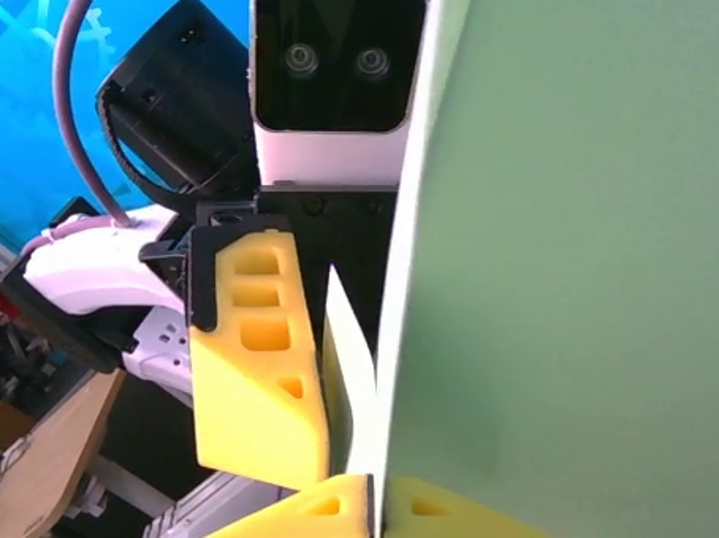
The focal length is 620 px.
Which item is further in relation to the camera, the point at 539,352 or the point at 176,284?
the point at 176,284

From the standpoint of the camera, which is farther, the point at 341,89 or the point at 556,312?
the point at 341,89

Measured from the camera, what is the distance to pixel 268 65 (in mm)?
159

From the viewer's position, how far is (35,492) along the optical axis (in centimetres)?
156.7

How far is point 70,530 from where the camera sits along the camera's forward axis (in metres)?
2.046

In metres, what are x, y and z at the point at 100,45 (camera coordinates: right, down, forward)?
(-0.257, -0.223, 0.620)

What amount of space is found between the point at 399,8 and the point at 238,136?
0.103 m

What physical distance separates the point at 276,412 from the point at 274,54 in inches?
3.53

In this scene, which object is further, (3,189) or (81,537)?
(81,537)

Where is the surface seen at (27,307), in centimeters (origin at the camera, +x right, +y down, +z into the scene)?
(-23.9, 2.8, 44.7)

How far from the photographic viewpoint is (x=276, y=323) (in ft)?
0.453

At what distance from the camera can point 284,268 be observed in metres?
0.151

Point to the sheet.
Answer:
(637, 257)

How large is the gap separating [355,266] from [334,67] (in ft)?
0.194

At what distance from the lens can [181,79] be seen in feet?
0.744

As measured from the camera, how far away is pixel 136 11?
607mm

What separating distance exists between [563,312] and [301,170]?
0.338 feet

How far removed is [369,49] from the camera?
0.522ft
